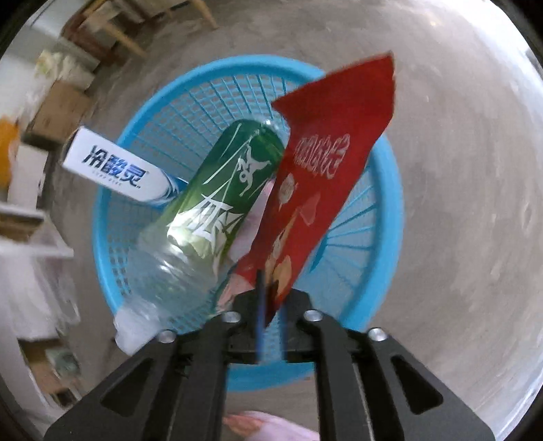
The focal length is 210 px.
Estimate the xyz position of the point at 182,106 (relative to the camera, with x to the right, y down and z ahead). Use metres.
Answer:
(-0.079, -0.102, 0.156)

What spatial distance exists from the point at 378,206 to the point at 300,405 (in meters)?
0.387

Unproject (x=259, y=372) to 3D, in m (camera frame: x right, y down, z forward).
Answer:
(-0.007, 0.097, 0.110)

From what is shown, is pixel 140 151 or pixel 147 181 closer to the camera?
pixel 147 181

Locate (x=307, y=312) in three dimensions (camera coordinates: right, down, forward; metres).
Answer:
(0.014, 0.037, 0.079)

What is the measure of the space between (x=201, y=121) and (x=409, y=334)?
0.403 metres

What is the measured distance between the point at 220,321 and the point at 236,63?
0.167 metres

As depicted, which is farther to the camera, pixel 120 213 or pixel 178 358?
pixel 120 213

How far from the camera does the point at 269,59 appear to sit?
122 millimetres

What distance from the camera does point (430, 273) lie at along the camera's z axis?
9.91 inches

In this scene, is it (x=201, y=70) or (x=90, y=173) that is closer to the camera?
(x=90, y=173)

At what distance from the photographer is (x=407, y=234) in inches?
10.59

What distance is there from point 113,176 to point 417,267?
0.374m

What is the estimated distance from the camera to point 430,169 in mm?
266

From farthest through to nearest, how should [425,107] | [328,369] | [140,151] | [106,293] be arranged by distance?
1. [425,107]
2. [140,151]
3. [106,293]
4. [328,369]

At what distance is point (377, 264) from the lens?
0.338ft

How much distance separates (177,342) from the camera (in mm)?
64

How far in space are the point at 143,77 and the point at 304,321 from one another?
0.827 metres

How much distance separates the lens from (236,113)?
0.582 ft

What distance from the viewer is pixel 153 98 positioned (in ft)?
0.465

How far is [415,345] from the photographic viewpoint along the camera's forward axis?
242 mm

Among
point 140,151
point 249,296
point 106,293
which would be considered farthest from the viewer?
point 140,151

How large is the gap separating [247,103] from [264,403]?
0.473m
